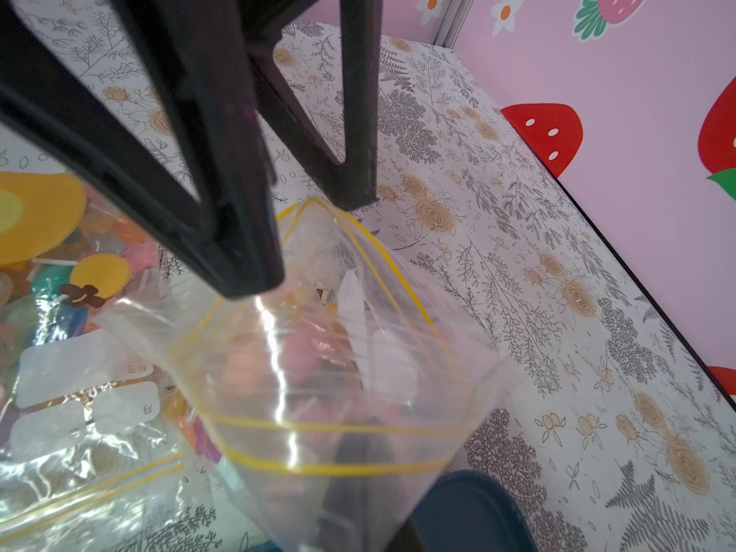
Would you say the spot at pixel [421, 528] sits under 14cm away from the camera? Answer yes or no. no
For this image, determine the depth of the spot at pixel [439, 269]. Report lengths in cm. Approximately 29.1cm.
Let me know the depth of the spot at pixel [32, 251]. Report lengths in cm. I'd estimate 16.8cm.
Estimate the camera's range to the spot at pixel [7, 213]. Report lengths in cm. Roughly 17.1cm from the viewpoint.
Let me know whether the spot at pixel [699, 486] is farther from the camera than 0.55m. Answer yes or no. no
